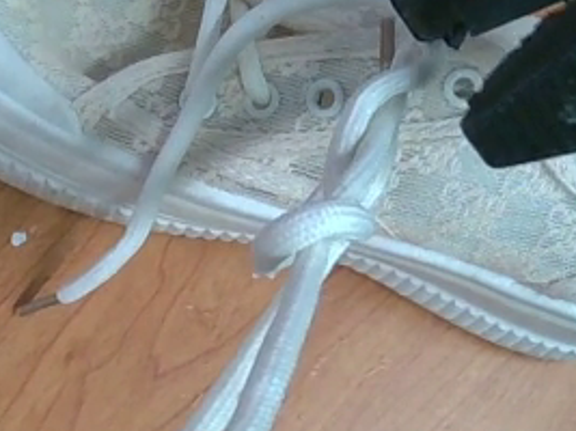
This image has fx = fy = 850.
**Of pixel (128, 156) and pixel (357, 279), which has the smaller depth?**
Pixel (128, 156)

**In the actual world, pixel (128, 156) is how far from pixel (357, 279)? [cm]**
About 9.2 cm

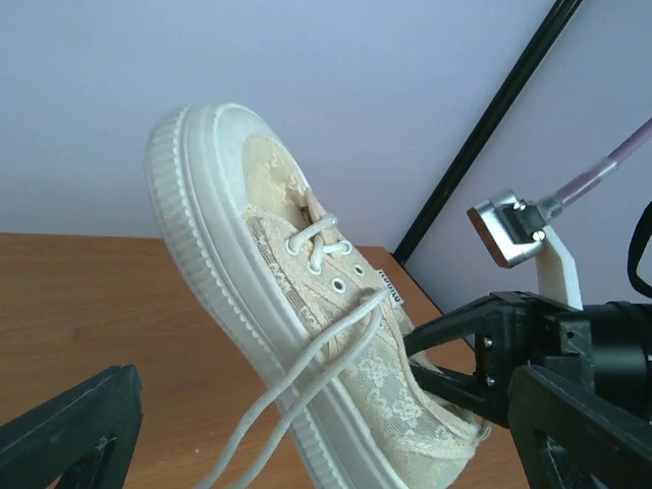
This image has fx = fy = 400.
**Of pixel (272, 339) and pixel (79, 411), which has the smaller depth?**
Pixel (79, 411)

**In the actual world, pixel (362, 261) is how far from pixel (272, 339)? [cm]**
About 7.6 cm

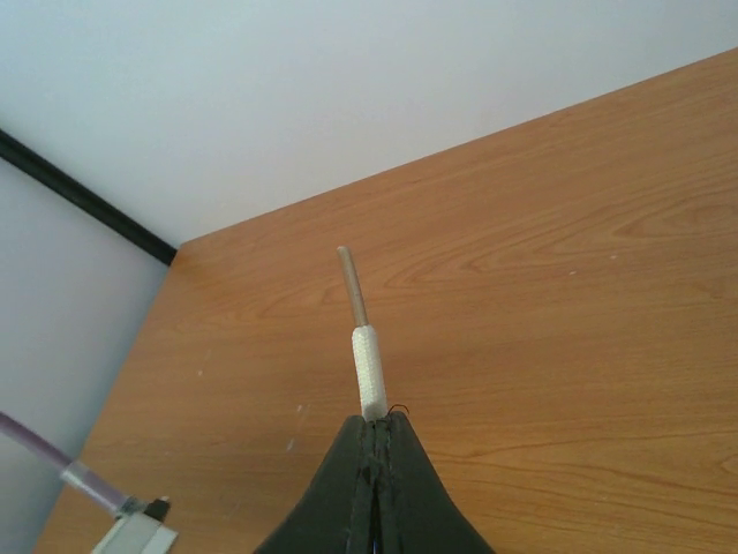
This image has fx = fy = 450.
**Of pixel (484, 424) and pixel (256, 178), which has the smaller depth?**
Pixel (484, 424)

**In the actual world, pixel (379, 327) is how far from pixel (174, 394)? [cm]**
About 33.1 cm

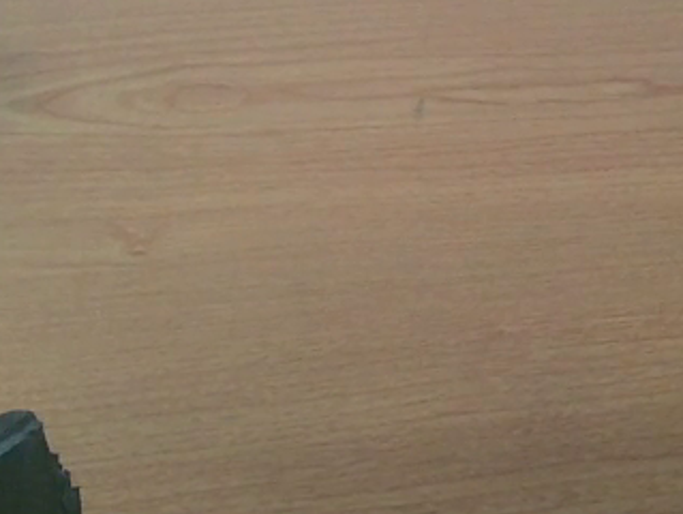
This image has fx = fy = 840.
**In the actual world, pixel (369, 369) is how far from pixel (649, 390)? [cm]**
About 7.3 cm

